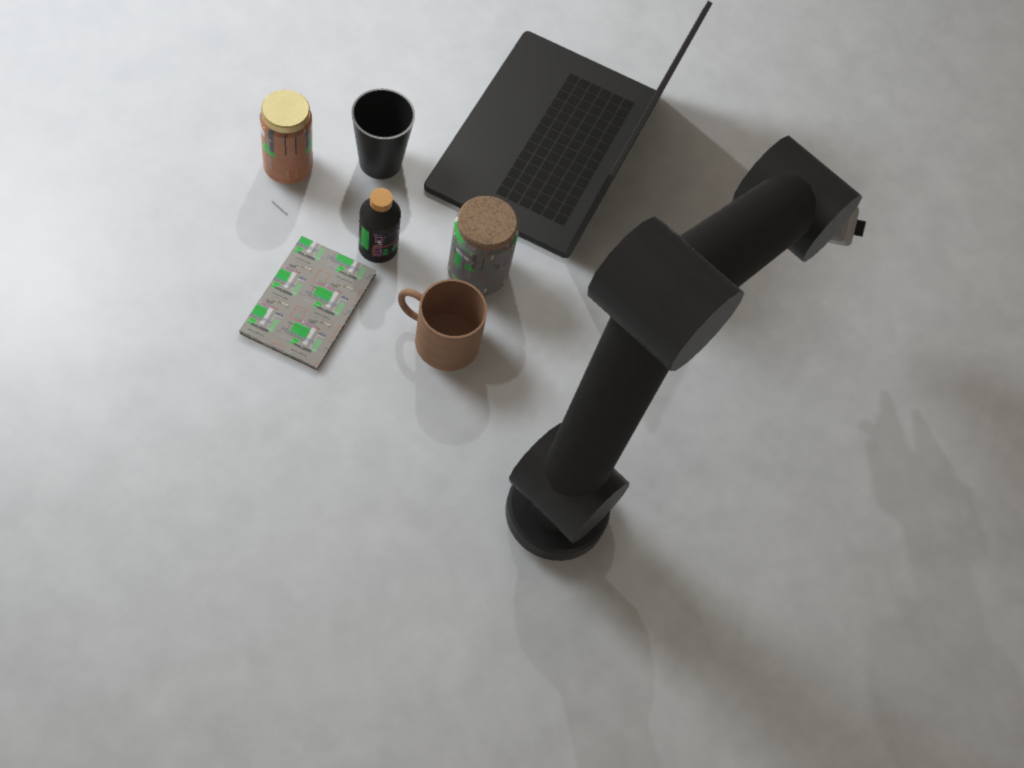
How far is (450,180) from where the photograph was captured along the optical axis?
1.903 meters

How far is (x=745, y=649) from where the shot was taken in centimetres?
165.0

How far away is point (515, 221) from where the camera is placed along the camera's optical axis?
1.741 meters

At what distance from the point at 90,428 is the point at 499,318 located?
567 mm

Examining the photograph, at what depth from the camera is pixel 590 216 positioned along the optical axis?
1.769m

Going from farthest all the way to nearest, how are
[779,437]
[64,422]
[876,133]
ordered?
[876,133], [779,437], [64,422]

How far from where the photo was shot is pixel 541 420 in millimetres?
1759

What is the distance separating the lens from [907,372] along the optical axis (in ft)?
6.129

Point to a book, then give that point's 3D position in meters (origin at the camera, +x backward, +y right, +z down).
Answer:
(308, 303), at (-1.782, -0.279, -0.111)

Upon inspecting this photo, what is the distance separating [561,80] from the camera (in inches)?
79.30

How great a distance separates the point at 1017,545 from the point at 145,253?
49.64 inches

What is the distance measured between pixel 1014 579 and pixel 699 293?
2.689 feet

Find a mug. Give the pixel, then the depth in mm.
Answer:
(450, 318), 1807 mm

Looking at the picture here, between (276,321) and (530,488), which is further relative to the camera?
(276,321)

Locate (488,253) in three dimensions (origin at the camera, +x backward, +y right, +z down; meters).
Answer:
(-1.734, -0.031, -0.174)

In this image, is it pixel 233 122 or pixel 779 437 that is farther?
pixel 233 122

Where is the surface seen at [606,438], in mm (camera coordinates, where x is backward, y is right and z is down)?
(-1424, 104, 60)

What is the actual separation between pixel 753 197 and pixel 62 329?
0.928 m

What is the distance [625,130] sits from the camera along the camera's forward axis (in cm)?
198.6
